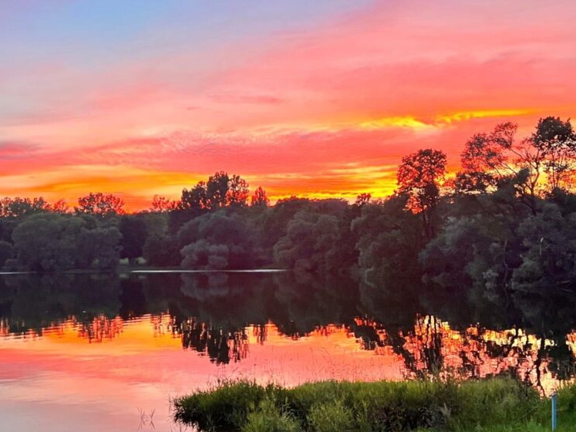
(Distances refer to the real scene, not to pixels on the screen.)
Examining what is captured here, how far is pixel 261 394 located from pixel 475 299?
40.2 metres

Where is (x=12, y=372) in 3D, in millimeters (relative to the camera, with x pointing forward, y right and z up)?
(28703, -12453, -7064)

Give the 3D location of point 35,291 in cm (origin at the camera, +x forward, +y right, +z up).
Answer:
(7855, -3120, -930)

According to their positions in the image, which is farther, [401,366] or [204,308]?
[204,308]

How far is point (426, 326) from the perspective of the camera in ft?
128

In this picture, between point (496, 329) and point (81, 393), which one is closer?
point (81, 393)

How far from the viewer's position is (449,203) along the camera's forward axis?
7544 cm

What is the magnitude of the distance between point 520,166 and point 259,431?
55.5 m

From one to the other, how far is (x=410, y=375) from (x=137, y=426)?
33.0 feet

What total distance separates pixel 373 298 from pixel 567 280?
18.4 metres

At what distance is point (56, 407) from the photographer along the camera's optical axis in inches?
848

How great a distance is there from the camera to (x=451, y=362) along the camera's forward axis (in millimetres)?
26149

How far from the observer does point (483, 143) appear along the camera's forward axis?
63941 mm

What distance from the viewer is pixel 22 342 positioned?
1485 inches

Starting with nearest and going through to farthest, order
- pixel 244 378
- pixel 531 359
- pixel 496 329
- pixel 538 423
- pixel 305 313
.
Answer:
pixel 538 423 → pixel 244 378 → pixel 531 359 → pixel 496 329 → pixel 305 313

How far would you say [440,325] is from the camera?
39.2 metres

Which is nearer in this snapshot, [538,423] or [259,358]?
[538,423]

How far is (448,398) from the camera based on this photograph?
1544 centimetres

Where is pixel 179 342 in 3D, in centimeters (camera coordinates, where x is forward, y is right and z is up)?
(3611, -617, -720)

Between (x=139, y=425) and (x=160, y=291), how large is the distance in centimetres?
5601

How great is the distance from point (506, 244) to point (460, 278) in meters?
10.6

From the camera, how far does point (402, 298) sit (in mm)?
57917

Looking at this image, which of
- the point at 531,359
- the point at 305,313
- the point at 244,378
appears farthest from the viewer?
the point at 305,313
